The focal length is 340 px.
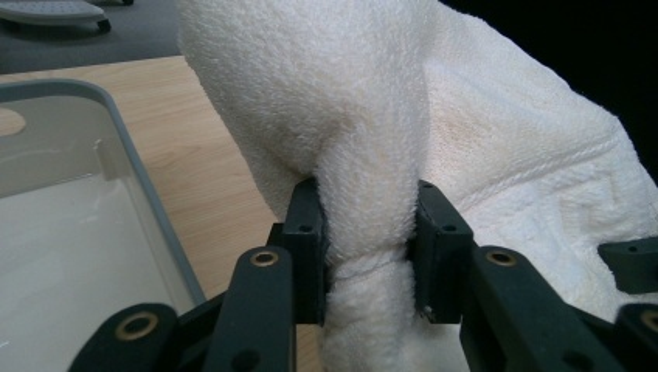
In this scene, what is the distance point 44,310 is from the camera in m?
0.211

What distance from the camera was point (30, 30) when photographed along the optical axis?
1408 mm

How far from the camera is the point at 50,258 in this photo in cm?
23.3

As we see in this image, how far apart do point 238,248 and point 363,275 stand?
0.675 ft

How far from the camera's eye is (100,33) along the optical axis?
1.488 metres

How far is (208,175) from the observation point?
0.317 m

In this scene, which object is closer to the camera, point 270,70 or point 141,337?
point 141,337

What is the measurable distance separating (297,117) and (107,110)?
21.4 centimetres

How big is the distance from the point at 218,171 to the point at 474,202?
0.267 meters

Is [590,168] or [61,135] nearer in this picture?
[590,168]

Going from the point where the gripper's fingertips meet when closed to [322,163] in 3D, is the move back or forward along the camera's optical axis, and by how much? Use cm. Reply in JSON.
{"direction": "back", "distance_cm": 2.3}

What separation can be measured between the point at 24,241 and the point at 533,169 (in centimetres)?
31.7

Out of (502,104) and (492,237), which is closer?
(492,237)

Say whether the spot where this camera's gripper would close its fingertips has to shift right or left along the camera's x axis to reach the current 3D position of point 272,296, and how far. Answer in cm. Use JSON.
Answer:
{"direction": "left", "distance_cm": 2.0}

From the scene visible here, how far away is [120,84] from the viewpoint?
0.390m

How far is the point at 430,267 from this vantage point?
7.8 cm

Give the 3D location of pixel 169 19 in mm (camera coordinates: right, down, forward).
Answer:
(-810, -850, 1700)

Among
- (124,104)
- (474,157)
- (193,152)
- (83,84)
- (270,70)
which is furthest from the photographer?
(124,104)

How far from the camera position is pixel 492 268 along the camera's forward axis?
0.217 feet

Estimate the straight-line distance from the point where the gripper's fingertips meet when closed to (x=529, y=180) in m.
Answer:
0.062

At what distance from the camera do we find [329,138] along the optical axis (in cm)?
8.8

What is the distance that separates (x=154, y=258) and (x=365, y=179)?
0.714 feet

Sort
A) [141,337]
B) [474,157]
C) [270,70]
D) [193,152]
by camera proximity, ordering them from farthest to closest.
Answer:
1. [193,152]
2. [474,157]
3. [270,70]
4. [141,337]

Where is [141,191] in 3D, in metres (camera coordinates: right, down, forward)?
(-0.109, 0.003, 0.196)

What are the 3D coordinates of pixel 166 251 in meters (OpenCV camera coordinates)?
(-0.086, 0.035, 0.179)

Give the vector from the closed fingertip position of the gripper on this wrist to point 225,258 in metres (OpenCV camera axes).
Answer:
(-0.090, 0.049, 0.149)

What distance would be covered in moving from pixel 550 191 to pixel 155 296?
0.777 ft
